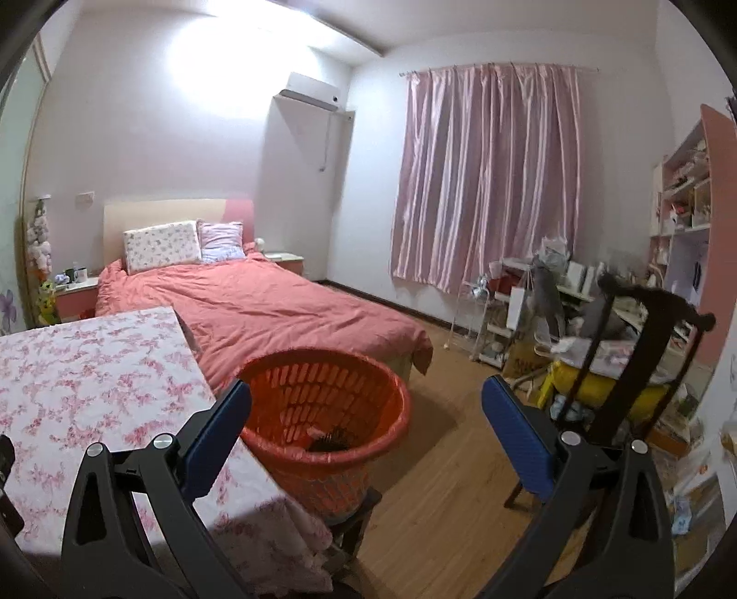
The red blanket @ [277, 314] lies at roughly 4 feet from the camera.
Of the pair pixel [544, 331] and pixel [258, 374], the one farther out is pixel [544, 331].
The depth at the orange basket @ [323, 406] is 2 feet.
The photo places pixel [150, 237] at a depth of 6 feet.
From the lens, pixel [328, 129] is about 10 feet away.
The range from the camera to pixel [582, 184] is 5 feet.
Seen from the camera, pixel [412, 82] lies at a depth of 8 feet.
